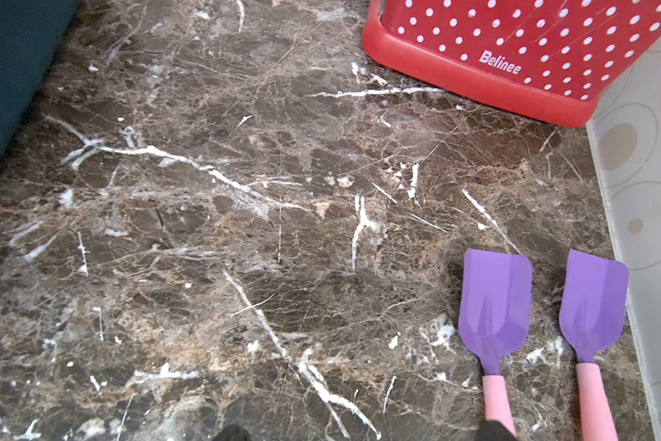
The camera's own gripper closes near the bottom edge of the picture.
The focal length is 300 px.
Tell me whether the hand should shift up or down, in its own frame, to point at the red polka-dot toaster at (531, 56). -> up
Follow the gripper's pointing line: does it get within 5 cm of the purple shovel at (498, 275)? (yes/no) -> no
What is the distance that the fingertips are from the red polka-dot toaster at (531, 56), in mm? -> 354 mm
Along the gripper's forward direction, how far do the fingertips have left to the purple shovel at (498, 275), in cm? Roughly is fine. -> 17 cm
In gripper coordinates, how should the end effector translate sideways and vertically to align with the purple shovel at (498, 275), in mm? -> right: 117 mm, then down: 38 mm
